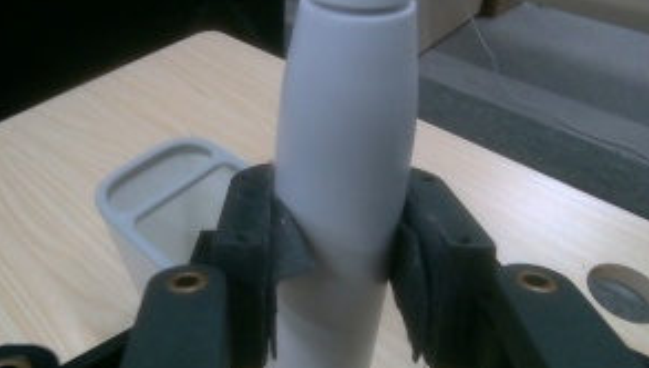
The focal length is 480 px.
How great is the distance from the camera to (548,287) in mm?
73

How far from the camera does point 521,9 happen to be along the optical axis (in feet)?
7.237

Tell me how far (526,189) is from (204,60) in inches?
15.07

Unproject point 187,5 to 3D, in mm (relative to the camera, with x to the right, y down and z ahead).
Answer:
(-352, -457, 1195)

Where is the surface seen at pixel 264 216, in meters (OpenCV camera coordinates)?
(-0.010, 0.005, 0.081)

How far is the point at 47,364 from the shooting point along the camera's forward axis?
2.25 inches

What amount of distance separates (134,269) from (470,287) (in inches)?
8.98

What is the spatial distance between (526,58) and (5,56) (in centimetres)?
174.5

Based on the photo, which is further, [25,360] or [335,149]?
[335,149]

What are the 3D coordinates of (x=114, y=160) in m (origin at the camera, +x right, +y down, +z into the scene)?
(-0.198, -0.022, 0.438)

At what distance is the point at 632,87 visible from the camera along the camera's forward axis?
1772 mm

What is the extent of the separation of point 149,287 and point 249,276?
0.58 inches

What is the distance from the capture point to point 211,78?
547mm

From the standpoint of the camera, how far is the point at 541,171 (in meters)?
1.466

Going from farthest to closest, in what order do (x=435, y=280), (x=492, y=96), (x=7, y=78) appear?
(x=492, y=96) > (x=7, y=78) > (x=435, y=280)

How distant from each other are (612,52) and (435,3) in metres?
0.743

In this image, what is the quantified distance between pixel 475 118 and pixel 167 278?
1.671 metres

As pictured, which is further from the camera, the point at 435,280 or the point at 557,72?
the point at 557,72

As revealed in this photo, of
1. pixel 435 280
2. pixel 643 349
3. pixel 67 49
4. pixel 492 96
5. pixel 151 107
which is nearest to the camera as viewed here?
pixel 435 280

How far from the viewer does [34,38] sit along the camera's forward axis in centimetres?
87.8

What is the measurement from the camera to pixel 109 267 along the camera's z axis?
13.87 inches

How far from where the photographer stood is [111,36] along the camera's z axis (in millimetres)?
1034

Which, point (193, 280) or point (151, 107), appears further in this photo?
point (151, 107)
